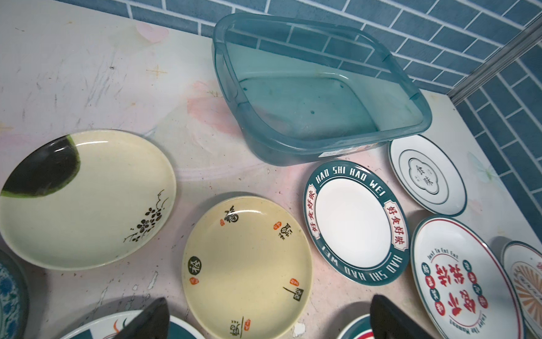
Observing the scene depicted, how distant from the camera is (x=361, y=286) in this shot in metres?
0.274

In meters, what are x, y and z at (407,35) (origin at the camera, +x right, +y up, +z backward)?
(0.323, 0.295, -0.508)

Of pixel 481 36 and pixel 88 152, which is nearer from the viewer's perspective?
pixel 88 152

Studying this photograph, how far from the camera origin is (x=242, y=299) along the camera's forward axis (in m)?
0.223

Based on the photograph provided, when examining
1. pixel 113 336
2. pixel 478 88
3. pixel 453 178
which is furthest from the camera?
pixel 478 88

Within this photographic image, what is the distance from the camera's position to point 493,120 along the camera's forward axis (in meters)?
0.601

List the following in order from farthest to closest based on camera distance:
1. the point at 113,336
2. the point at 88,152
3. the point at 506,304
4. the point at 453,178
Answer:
the point at 453,178 → the point at 506,304 → the point at 88,152 → the point at 113,336

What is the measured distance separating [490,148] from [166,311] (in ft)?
2.824

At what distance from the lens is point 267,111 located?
1.217 ft

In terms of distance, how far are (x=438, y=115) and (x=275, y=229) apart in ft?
1.878

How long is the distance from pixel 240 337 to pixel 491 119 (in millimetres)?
835

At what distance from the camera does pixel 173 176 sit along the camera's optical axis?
0.249 metres

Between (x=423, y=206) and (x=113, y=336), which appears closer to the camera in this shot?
(x=113, y=336)

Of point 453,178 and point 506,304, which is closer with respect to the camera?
point 506,304

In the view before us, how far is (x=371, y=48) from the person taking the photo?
451mm

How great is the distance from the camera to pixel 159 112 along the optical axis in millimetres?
308

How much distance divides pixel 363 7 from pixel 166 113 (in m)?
0.441

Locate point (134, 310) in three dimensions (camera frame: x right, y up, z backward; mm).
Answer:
(-123, -120, -178)

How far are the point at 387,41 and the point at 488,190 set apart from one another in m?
0.401

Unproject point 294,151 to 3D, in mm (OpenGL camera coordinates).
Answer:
(27, 19, -245)

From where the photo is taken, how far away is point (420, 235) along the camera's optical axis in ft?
1.096

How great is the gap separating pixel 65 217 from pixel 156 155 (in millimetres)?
105

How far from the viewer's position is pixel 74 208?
0.708 ft
